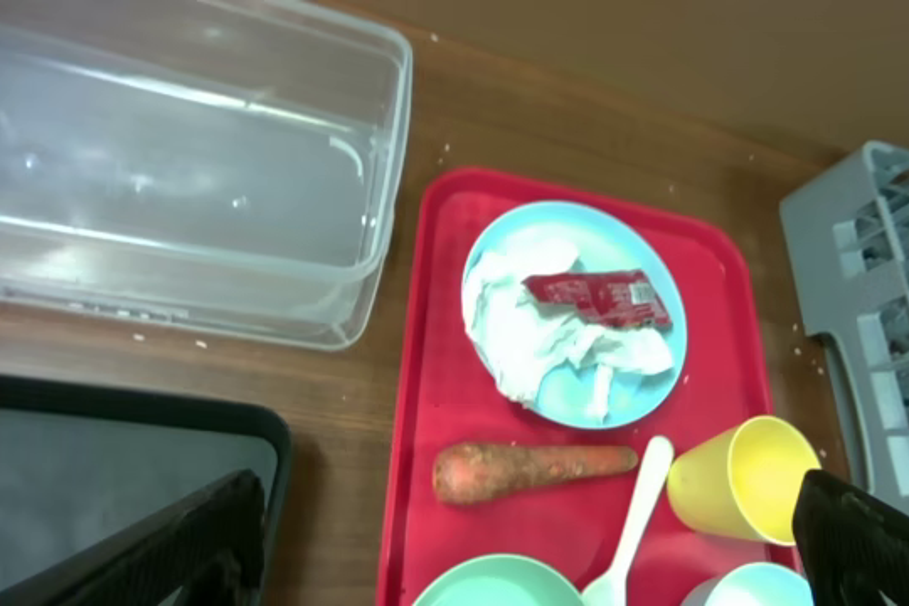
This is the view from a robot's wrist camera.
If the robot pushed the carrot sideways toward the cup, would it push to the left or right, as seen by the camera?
right
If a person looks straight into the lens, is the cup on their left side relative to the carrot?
yes
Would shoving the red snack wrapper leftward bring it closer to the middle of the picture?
yes
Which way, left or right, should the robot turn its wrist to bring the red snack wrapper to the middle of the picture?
right
